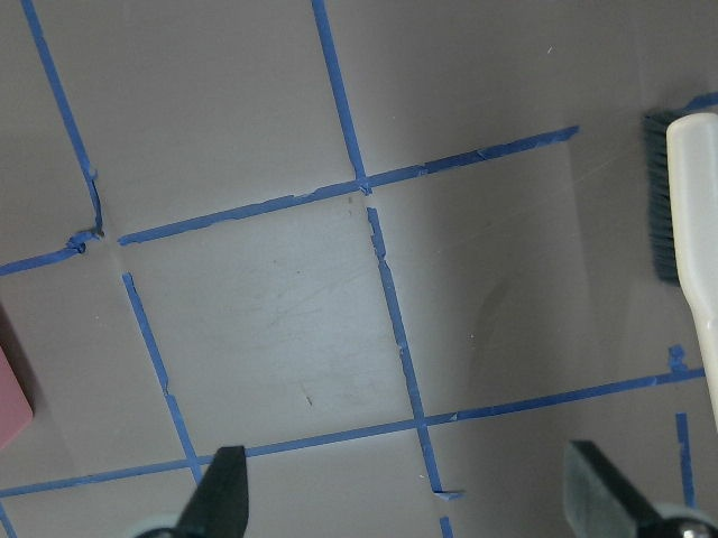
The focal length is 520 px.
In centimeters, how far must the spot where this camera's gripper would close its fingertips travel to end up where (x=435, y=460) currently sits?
38.8

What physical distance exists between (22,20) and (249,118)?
21.0 centimetres

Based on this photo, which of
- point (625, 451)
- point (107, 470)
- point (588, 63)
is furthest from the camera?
point (107, 470)

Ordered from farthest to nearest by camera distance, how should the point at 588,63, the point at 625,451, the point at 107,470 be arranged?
the point at 107,470, the point at 625,451, the point at 588,63

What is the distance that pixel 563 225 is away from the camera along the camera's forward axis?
0.452 metres

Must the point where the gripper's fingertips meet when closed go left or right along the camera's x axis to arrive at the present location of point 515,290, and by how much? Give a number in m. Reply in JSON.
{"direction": "right", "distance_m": 0.126}

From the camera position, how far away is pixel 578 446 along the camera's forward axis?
13.9 centimetres

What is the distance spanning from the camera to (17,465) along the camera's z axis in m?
0.559

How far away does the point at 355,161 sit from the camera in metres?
0.451

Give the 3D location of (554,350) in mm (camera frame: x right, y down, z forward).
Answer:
(178, 73, 481)

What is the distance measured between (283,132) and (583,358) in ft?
1.115

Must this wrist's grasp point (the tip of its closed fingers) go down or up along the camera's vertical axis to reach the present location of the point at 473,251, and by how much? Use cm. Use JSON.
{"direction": "up", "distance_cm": 7.5}

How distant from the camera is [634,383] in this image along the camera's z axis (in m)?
0.484

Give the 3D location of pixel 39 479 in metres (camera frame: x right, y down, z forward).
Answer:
(-0.350, 0.226, 0.562)

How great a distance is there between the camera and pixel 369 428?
20.32 inches

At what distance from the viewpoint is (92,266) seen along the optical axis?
1.620 feet

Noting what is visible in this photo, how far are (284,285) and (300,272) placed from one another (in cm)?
1.9

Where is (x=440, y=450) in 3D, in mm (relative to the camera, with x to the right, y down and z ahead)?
(78, 178, 516)

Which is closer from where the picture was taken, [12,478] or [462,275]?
[462,275]

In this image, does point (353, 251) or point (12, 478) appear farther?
point (12, 478)

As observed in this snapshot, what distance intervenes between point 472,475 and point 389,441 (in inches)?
3.57

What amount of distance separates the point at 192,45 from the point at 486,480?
48.8 centimetres

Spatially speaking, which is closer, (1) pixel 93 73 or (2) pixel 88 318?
(1) pixel 93 73

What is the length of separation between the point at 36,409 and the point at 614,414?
579 mm

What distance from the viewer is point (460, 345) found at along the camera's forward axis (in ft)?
1.597

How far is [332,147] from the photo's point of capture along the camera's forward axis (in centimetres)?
44.9

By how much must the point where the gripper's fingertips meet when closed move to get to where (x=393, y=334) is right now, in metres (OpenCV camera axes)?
(0.017, 0.002, 0.329)
